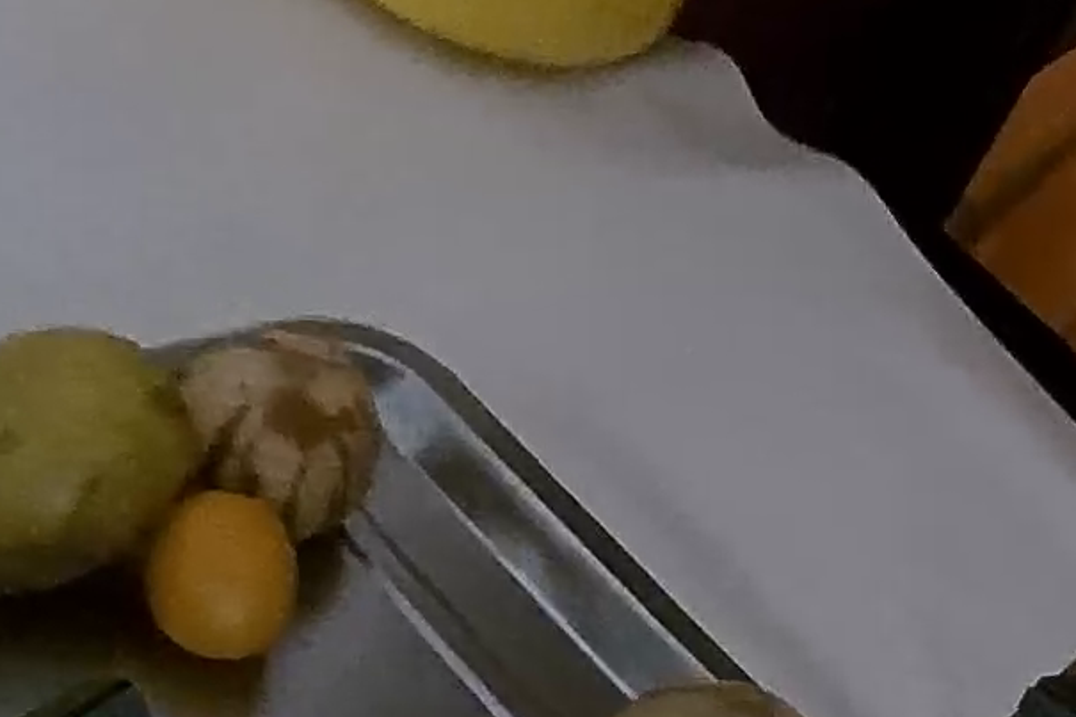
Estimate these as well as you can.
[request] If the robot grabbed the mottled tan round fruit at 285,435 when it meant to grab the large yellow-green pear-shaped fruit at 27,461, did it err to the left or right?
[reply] Right.
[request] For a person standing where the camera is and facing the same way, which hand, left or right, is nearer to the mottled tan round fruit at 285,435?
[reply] Left.
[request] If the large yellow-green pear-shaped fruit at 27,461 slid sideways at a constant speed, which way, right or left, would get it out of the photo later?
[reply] Right.
